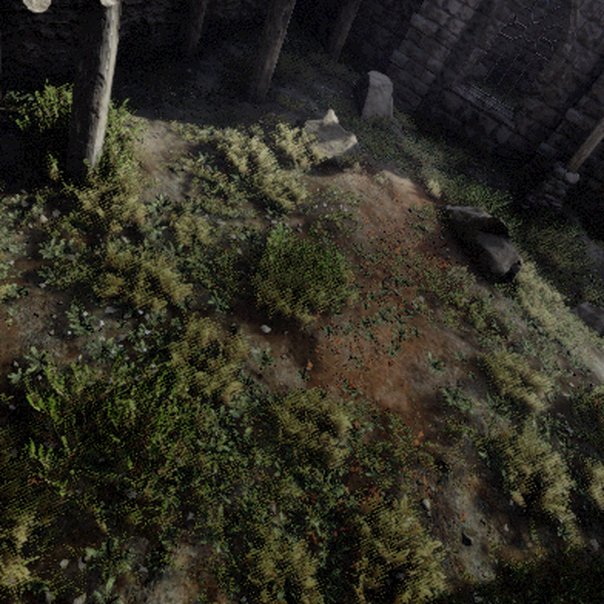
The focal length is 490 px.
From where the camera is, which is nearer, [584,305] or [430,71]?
[584,305]

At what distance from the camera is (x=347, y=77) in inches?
501

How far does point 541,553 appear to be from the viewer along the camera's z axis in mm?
5507

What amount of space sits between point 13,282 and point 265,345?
295 centimetres

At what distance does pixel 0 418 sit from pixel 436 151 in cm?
1121

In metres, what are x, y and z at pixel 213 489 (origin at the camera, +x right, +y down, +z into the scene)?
(-0.79, 1.62, 4.22)

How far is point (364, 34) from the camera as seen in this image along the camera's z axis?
14.4 meters

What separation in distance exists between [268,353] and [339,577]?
2.44 metres

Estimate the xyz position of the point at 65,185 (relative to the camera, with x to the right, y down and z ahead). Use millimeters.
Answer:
(-3076, -1502, 6102)

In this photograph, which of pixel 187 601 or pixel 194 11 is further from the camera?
pixel 194 11

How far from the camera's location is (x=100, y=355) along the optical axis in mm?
5032

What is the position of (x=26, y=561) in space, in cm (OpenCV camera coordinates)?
(-210, 198, 357)

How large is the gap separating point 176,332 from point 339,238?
338 centimetres

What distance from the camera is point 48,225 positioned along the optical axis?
5891 millimetres

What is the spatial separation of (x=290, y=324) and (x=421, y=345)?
1878 mm

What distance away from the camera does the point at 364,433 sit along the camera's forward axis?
18.7 ft

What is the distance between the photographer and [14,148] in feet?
21.6

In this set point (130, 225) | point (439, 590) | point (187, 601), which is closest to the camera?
point (187, 601)

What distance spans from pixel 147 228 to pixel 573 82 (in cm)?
1209

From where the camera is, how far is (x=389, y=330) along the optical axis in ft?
22.7

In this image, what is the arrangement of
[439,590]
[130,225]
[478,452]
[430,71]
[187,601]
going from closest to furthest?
[187,601]
[439,590]
[478,452]
[130,225]
[430,71]

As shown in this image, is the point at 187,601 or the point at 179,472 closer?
the point at 187,601

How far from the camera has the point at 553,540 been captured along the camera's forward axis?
5.67 m
